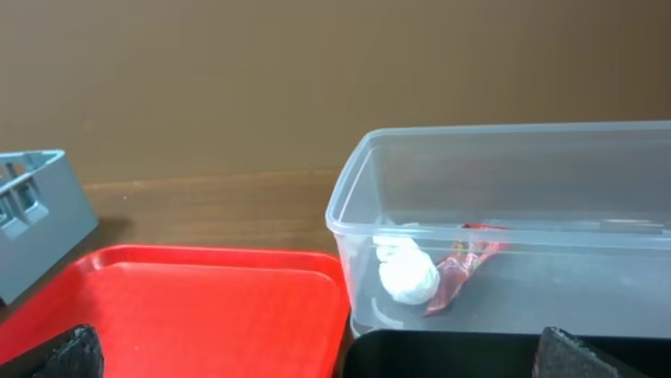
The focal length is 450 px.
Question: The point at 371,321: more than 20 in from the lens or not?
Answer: no

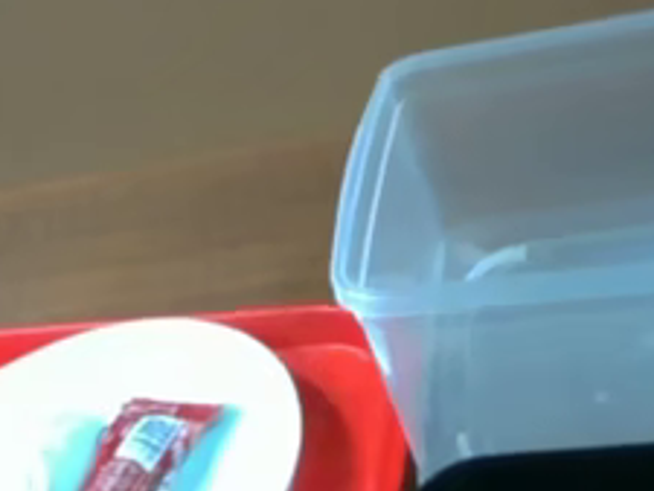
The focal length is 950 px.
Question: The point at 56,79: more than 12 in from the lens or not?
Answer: yes

